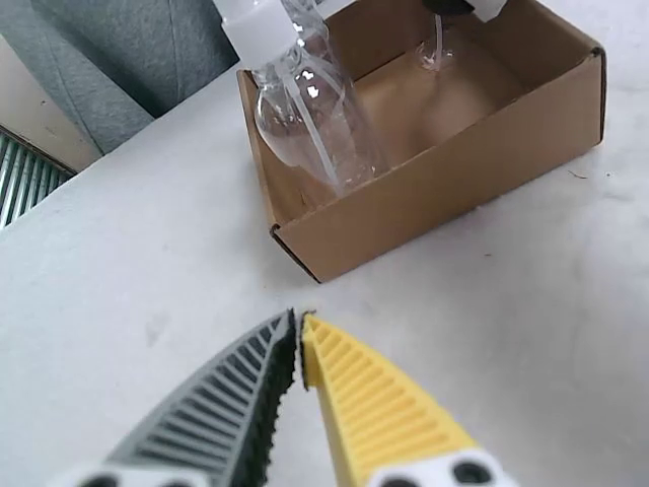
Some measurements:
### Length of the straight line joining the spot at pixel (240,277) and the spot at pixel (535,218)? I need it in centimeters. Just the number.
16.8

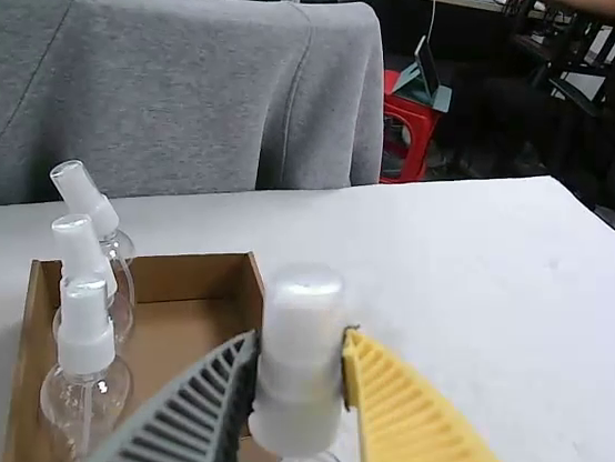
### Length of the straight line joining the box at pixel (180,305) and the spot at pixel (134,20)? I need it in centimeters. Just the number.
23.5

